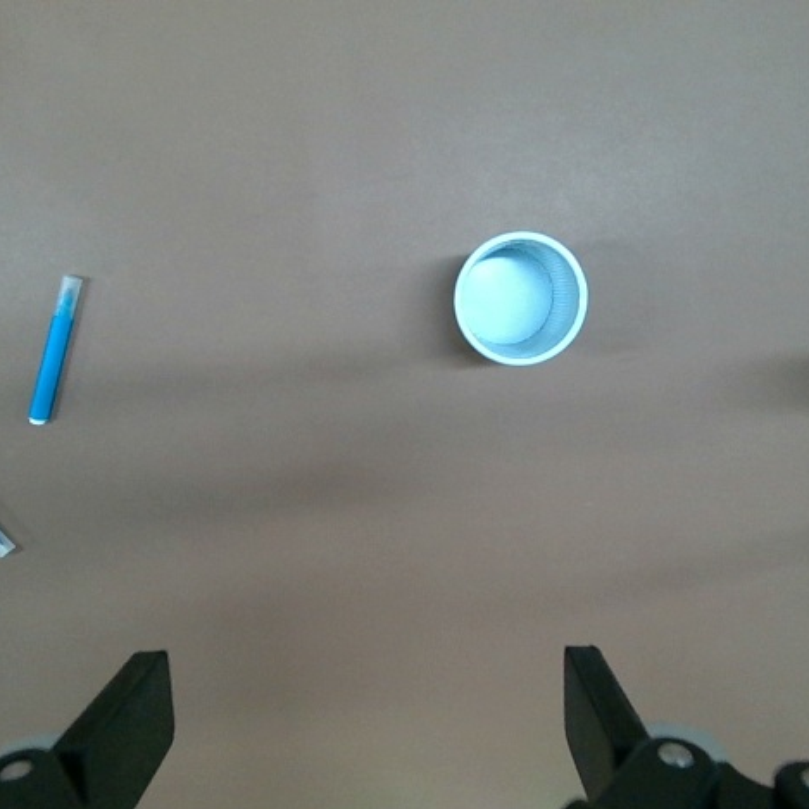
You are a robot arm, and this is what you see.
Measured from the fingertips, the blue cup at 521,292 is 17 in away.
